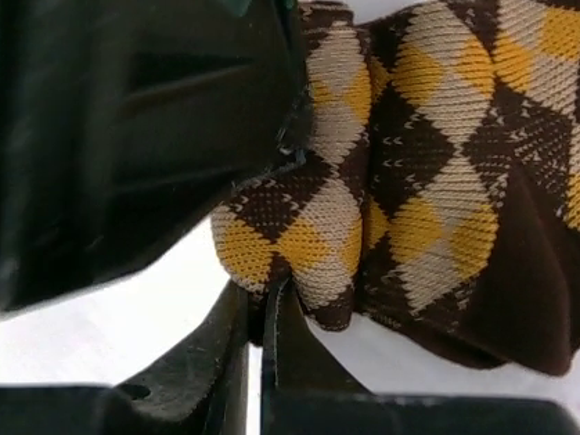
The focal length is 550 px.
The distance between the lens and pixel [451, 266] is 13.2 centimetres.
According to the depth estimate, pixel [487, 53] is 13.3 centimetres from the camera.
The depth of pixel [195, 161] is 8.2 centimetres.
